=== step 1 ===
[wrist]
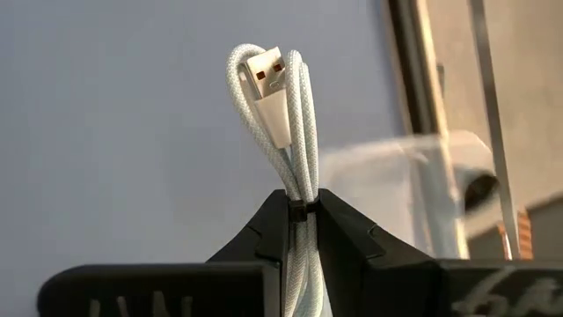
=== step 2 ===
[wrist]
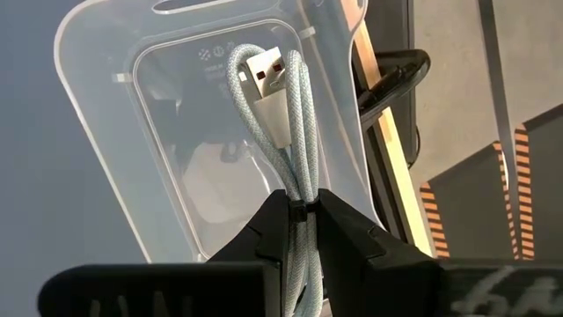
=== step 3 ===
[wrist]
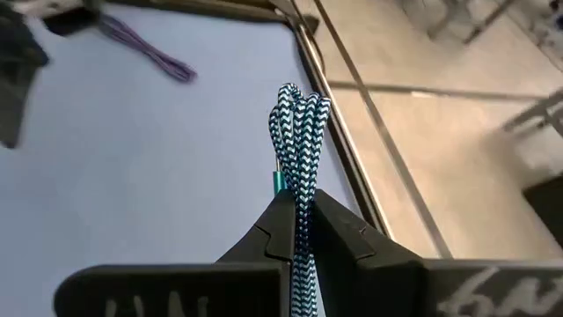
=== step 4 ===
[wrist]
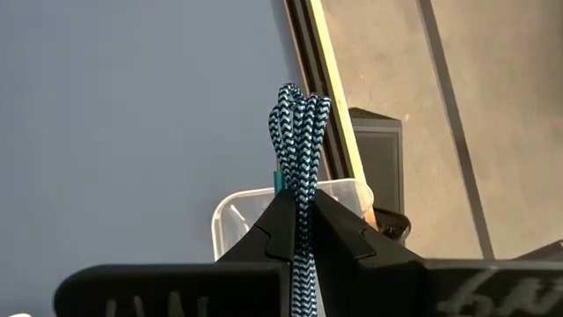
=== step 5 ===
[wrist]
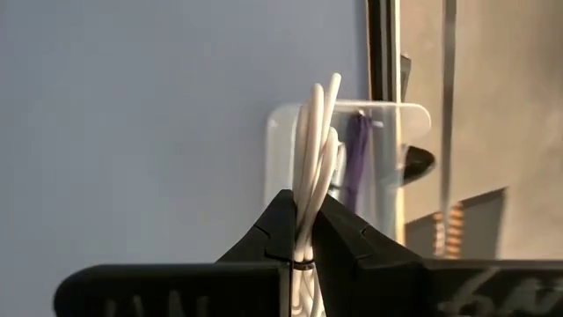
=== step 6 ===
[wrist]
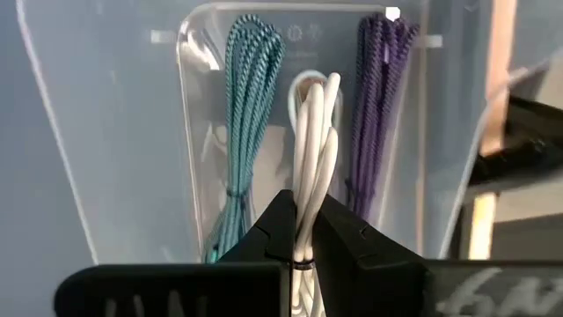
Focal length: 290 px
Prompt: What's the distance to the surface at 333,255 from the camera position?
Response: around 0.073 metres

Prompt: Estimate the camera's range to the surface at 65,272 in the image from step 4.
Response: around 0.268 metres

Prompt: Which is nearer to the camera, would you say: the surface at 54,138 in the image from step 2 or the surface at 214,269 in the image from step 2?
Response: the surface at 214,269 in the image from step 2

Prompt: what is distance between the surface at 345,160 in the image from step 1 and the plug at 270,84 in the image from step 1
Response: around 0.198 metres

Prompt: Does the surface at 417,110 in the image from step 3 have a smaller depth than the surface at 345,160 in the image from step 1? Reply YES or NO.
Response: NO

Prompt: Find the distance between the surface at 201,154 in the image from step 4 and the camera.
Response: around 0.303 metres

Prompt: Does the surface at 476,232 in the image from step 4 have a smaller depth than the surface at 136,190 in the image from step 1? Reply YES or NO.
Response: NO

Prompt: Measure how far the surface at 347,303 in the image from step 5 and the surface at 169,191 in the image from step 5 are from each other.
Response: around 0.263 metres

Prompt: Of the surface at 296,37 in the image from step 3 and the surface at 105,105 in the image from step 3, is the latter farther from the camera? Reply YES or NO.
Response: NO

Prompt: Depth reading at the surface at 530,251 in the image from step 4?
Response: around 1.575 metres

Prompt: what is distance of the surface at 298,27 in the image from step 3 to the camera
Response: around 0.587 metres

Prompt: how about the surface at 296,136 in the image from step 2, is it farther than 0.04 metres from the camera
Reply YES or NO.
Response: YES

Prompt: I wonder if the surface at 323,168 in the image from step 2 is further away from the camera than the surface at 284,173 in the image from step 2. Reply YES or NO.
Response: YES

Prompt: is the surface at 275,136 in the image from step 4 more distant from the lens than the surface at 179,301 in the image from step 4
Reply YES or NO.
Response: YES

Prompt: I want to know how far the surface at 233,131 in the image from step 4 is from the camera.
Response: around 0.313 metres

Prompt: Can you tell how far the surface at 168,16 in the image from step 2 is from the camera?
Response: around 0.203 metres

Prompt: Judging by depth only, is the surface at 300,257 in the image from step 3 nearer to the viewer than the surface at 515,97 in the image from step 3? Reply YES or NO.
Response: YES

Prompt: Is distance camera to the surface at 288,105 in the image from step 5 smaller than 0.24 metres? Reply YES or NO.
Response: NO

